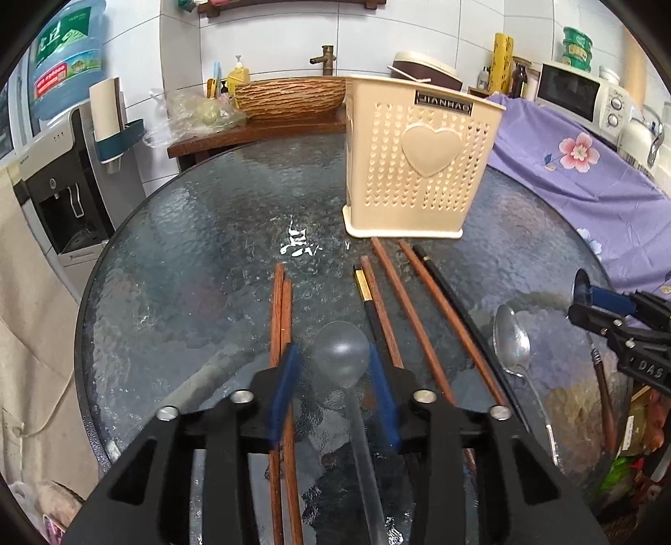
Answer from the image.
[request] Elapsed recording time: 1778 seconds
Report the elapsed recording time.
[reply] The elapsed recording time is 1778 seconds.
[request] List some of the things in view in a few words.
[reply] Utensil holder, chopsticks, spoons, microwave, water dispenser, wicker basket
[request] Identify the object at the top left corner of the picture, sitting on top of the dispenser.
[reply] It is a large blue water bottle.
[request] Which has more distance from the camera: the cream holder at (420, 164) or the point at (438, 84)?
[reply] That would be the point at (438, 84).
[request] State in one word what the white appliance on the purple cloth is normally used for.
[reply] Heating
